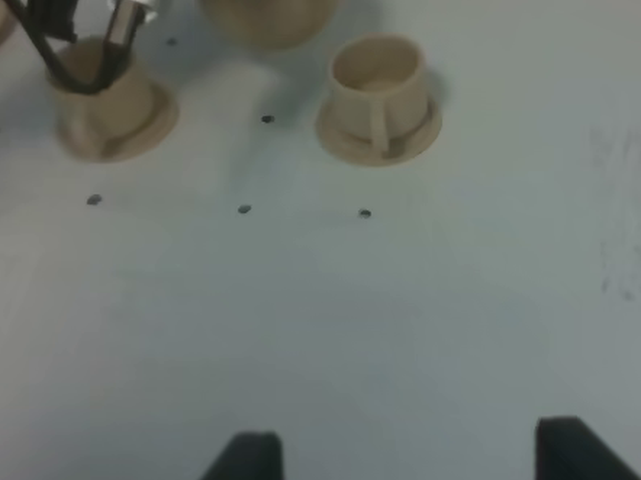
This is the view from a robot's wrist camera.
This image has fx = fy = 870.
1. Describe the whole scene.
A pale, smooth surface fills most of the view, with cups on saucers and part of another rounded object near the top. Several small dark spots or bits are scattered on the surface, and a dark, cable-like shape crosses the cup at the upper left. Two dark gripper tips poke in at the bottom edge.
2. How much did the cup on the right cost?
The photo can't show what the cup cost.
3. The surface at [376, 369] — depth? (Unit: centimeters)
41.3 centimeters
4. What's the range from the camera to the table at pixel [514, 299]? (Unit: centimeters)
42.8 centimeters
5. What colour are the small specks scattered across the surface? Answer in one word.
Black
